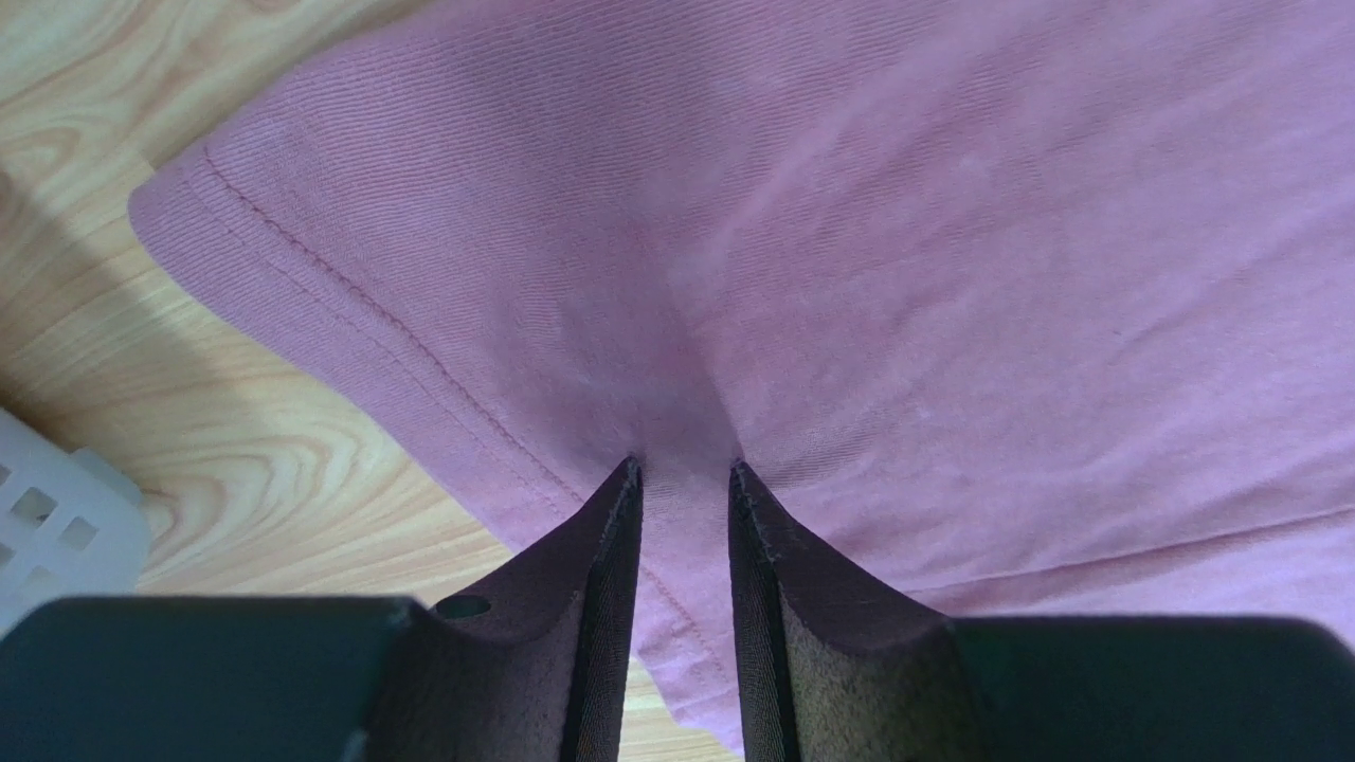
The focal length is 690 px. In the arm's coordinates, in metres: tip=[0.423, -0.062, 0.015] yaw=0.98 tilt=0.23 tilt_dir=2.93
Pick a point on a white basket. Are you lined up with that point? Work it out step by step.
White basket: pixel (72, 522)
Where the gripper would land: (683, 474)
Gap right in the picture: about -0.132 m
Gap up in the picture: about -0.008 m
Picture right, in the arm's axes = (cos(yaw), sin(yaw)) = (cos(0.98), sin(0.98)) = (0.557, 0.830)
Picture up, in the arm's axes = (-sin(yaw), cos(yaw)) = (-0.830, 0.557)
Move = gap right * picture right + gap up * picture up = -0.132 * (0.557, 0.830) + (-0.008) * (-0.830, 0.557) = (-0.067, -0.114) m
Target = tip + move = (0.423, -0.062) + (-0.067, -0.114) = (0.356, -0.176) m
Distance to move = sqrt((-0.067)^2 + (-0.114)^2) = 0.132 m
Lined up (within 0.02 m)? 0.132 >= 0.02, so no
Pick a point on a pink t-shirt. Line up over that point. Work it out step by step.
Pink t-shirt: pixel (915, 247)
Where the gripper would land: (683, 474)
Gap right in the picture: about 0.038 m
Gap up in the picture: about 0.055 m
Picture right, in the arm's axes = (cos(yaw), sin(yaw)) = (cos(0.98), sin(0.98)) = (0.557, 0.830)
Picture up, in the arm's axes = (-sin(yaw), cos(yaw)) = (-0.830, 0.557)
Move = gap right * picture right + gap up * picture up = 0.038 * (0.557, 0.830) + 0.055 * (-0.830, 0.557) = (-0.024, 0.062) m
Target = tip + move = (0.423, -0.062) + (-0.024, 0.062) = (0.399, 0.000) m
Distance to move = sqrt((-0.024)^2 + 0.062^2) = 0.066 m
Lined up before moving (within 0.02 m)? 0.066 >= 0.02, so no
